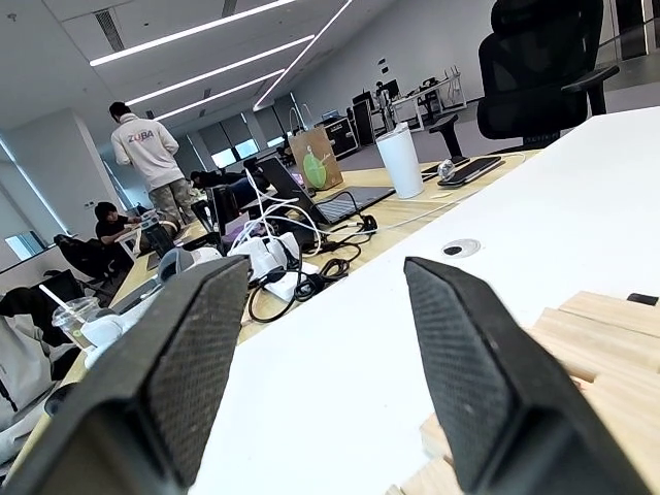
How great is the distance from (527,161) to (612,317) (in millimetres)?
568

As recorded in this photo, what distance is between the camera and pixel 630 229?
1.231ft

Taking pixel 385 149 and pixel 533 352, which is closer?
pixel 533 352

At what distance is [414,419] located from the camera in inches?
10.74

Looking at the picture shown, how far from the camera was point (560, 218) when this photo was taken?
45.8 centimetres

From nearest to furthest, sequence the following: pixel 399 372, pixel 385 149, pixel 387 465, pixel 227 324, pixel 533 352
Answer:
pixel 533 352 < pixel 227 324 < pixel 387 465 < pixel 399 372 < pixel 385 149

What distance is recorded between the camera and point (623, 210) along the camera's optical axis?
0.413 metres

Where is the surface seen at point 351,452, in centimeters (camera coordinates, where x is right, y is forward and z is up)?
(1.9, 26.9, -16.7)

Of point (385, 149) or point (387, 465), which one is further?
point (385, 149)

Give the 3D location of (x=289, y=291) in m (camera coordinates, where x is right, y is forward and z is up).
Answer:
(-0.074, 0.569, -0.062)

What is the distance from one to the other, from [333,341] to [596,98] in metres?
1.271

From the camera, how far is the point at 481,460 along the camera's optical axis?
0.060 m

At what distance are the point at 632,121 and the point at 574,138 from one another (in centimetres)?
10.9

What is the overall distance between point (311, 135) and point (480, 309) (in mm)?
1377

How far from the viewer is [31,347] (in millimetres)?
800

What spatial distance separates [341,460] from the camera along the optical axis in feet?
0.872

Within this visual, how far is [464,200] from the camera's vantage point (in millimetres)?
650

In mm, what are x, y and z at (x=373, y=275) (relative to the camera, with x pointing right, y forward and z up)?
(74, 522, -31)

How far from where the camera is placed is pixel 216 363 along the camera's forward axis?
76 millimetres

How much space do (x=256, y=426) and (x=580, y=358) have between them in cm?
30.2

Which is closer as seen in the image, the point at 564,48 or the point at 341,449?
the point at 341,449

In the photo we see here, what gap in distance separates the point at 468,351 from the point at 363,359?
0.313 meters

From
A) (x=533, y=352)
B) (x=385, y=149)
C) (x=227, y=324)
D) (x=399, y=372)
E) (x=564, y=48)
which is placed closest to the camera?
(x=533, y=352)
